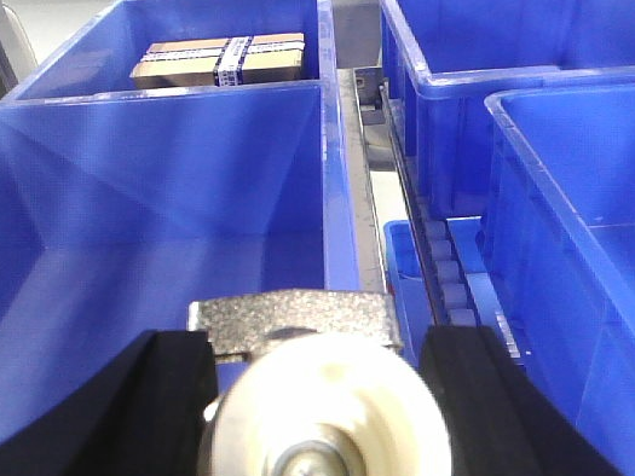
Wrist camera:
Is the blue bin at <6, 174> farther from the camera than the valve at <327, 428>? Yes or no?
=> Yes.
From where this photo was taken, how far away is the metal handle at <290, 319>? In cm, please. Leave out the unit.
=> 11.4
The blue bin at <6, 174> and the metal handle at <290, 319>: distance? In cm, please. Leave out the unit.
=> 55.3
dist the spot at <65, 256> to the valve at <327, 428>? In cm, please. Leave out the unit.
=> 59.4
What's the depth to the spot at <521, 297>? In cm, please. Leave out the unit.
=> 50.9
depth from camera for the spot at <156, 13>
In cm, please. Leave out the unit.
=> 93.6
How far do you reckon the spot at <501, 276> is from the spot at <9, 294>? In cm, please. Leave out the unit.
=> 45.8
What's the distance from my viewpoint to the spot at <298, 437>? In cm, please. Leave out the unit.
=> 9.4
